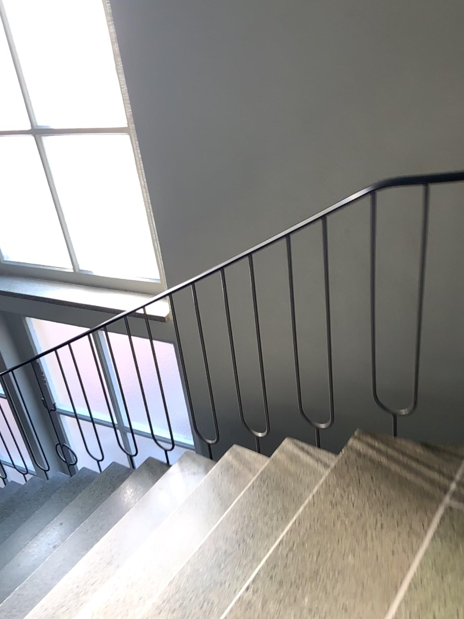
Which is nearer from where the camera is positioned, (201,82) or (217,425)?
(201,82)

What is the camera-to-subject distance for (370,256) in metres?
2.15

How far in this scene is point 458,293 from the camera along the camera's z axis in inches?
81.1

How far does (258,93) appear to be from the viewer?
2.04 metres

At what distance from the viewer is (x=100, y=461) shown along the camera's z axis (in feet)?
11.9

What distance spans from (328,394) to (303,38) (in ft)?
4.12

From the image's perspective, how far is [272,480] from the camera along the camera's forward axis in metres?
2.05

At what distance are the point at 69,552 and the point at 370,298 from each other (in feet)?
5.72

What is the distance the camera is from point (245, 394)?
2.73 meters

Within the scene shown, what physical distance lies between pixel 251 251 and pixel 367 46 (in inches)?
36.5

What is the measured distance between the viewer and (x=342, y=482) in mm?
1783

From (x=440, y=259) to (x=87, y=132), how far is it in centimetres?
184

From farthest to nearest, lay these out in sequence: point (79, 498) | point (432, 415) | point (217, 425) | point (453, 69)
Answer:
point (79, 498)
point (217, 425)
point (432, 415)
point (453, 69)

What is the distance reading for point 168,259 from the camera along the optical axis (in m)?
2.65

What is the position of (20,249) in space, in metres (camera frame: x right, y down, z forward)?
(-1.35, -0.39, 3.55)

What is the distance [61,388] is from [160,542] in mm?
2158

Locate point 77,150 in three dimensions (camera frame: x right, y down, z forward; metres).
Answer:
(-0.81, -0.84, 2.92)

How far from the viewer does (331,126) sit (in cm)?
198

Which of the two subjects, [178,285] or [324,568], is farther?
[178,285]

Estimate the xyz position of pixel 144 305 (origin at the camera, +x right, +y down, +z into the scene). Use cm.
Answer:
(-44, -2, 277)

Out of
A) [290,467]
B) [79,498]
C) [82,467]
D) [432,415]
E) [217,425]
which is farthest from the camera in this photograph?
[82,467]

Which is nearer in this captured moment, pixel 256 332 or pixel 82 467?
pixel 256 332

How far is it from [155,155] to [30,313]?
1645mm
